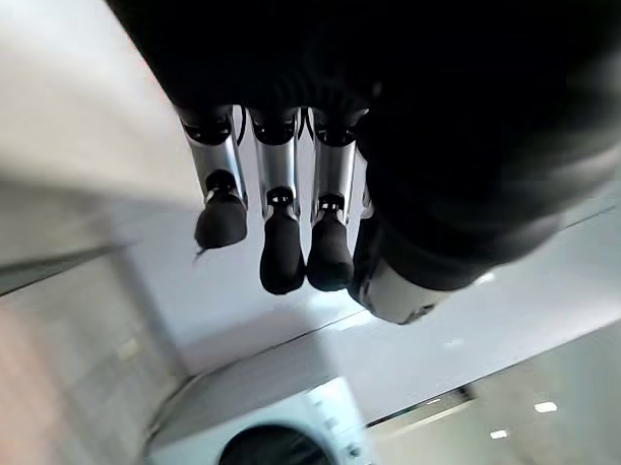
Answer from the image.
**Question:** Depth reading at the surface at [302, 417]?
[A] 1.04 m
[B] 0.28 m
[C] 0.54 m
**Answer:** [A] 1.04 m

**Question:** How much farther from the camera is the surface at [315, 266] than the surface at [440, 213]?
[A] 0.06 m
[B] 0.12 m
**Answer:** [A] 0.06 m

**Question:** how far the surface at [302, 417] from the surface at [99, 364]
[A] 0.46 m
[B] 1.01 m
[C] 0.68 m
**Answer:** [C] 0.68 m

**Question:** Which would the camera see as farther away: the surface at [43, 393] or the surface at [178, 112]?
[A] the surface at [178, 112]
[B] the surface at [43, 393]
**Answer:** [B] the surface at [43, 393]

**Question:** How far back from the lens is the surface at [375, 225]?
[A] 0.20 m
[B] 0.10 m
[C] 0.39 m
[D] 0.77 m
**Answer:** [B] 0.10 m

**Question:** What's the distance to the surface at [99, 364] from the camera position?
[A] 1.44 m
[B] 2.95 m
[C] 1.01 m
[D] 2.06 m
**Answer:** [C] 1.01 m

